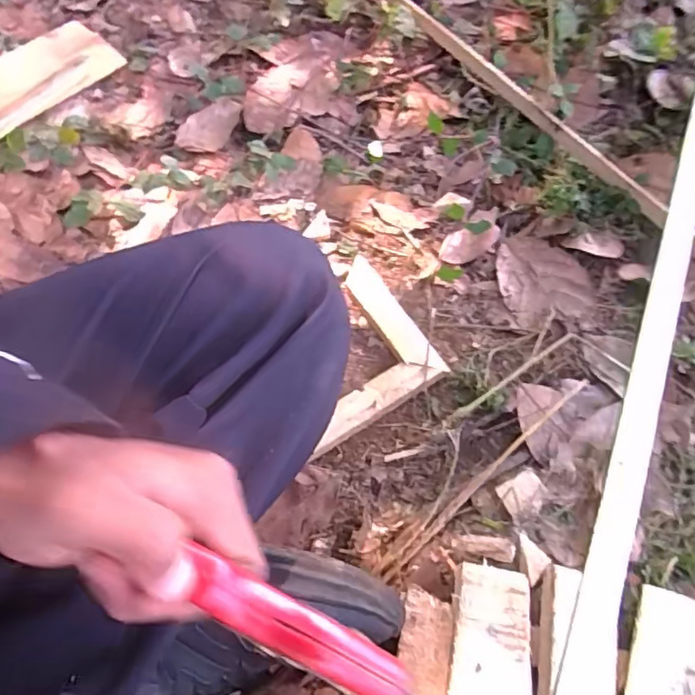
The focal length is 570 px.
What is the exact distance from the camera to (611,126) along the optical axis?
2.264 feet

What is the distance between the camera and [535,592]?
1.458 feet

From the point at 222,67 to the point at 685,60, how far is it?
60.0 centimetres

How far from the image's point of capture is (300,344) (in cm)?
32.7

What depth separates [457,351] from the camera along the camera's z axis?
1.852ft

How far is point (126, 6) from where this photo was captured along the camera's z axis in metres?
0.82

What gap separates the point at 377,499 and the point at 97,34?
2.347 feet

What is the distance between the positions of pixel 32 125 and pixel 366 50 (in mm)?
435

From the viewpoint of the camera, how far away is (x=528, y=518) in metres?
0.47

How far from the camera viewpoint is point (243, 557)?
22.8 cm

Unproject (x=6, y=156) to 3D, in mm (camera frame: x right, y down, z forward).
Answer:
(-378, -211, 636)

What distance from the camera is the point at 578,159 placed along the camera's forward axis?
0.65 metres

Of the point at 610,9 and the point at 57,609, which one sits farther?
the point at 610,9

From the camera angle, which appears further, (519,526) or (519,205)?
(519,205)

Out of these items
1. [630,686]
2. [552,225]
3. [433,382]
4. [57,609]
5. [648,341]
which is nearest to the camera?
[57,609]

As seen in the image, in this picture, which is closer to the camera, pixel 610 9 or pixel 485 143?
pixel 485 143

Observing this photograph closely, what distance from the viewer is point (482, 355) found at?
0.56 metres

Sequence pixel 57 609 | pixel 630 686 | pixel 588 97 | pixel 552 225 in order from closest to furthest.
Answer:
pixel 57 609, pixel 630 686, pixel 552 225, pixel 588 97

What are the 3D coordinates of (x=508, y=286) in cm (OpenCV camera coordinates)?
(16.6, -6.3, 59.3)

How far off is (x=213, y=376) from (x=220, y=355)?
0.01 meters

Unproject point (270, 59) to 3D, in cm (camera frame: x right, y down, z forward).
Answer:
(-10.1, -37.9, 75.4)

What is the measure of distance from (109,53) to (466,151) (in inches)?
19.15

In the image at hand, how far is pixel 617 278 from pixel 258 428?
436 mm
